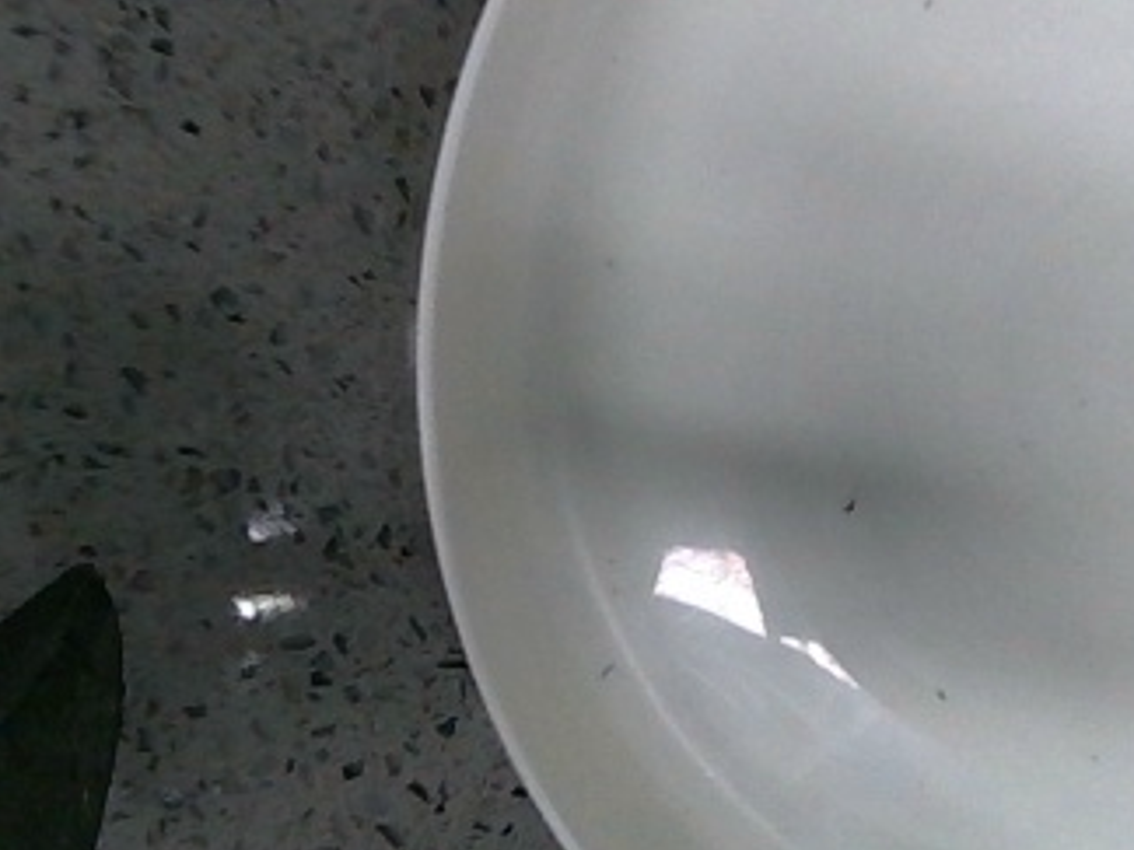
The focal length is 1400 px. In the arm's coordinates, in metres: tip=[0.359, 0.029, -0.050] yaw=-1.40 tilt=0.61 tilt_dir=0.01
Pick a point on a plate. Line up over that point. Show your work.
Plate: at (925, 33)
Where the gripper would land: (587, 558)
Error right in the image ≈ 0.037 m
Error up in the image ≈ 0.061 m
Image right, in the arm's axes = (cos(yaw), sin(yaw)) = (cos(-1.40), sin(-1.40)) = (0.170, -0.985)
Image up, in the arm's axes = (-sin(yaw), cos(yaw)) = (0.985, 0.170)
Move = error right × image right + error up × image up = 0.037 × (0.170, -0.985) + 0.061 × (0.985, 0.170) = (0.066, -0.026) m
New position = tip + move = (0.359, 0.029) + (0.066, -0.026) = (0.425, 0.003) m
Length of the move = √(0.066² + (-0.026)²) = 0.071 m
Lined up to begin with (within 0.02 m)? 0.071 ≥ 0.02, so no
